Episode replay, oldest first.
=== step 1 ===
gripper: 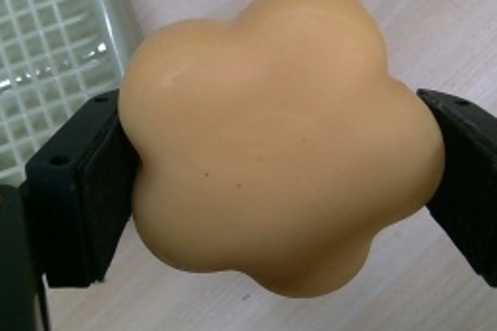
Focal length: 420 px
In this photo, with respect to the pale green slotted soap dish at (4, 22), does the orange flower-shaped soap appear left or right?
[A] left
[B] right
B
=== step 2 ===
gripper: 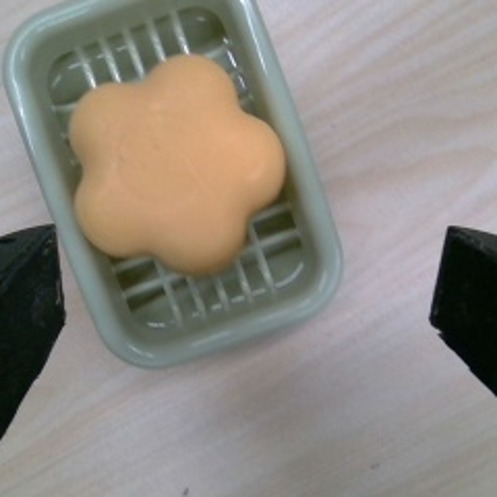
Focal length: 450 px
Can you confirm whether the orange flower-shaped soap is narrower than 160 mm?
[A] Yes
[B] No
A
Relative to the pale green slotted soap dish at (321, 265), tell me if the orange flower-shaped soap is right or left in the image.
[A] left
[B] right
A
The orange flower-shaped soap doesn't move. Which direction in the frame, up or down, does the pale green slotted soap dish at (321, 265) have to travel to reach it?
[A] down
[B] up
B
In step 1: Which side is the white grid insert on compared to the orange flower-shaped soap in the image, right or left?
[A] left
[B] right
A
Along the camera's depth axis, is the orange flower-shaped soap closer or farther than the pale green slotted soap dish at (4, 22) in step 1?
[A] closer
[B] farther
A
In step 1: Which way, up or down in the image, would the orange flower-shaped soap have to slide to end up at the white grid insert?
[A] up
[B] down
A
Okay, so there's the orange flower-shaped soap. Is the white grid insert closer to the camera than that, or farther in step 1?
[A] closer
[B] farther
B
